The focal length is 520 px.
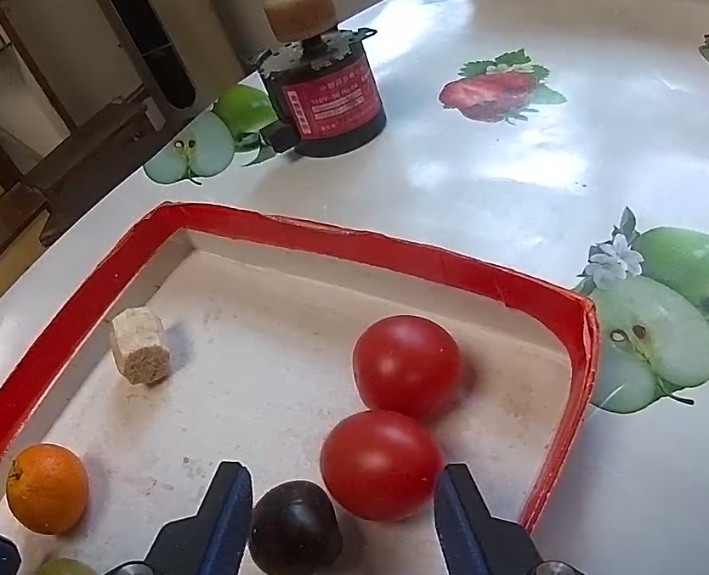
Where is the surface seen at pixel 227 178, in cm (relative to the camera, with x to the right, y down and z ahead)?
(-7.3, -6.4, 29.2)

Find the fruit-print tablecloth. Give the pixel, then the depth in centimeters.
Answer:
[624, 157], 21.6 centimeters

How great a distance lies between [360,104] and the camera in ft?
0.87

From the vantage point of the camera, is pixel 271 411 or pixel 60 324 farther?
pixel 60 324

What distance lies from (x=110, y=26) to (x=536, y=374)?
2148mm

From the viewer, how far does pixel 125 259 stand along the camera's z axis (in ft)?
0.76

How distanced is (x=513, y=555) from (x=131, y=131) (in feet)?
4.82

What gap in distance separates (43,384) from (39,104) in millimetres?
1906

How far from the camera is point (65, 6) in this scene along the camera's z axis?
158.2 cm

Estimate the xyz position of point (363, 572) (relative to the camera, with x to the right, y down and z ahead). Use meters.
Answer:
(0.003, 0.079, 0.131)

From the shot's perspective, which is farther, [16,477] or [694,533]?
[16,477]

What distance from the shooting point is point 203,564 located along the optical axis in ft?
0.25

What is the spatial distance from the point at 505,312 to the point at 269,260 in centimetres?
10.4

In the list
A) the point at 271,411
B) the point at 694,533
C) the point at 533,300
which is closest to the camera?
the point at 694,533

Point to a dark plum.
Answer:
(294, 528)

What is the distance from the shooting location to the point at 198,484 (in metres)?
0.16

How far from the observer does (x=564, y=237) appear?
7.68 inches

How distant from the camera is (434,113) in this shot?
0.925ft

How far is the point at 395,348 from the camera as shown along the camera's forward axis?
0.480ft
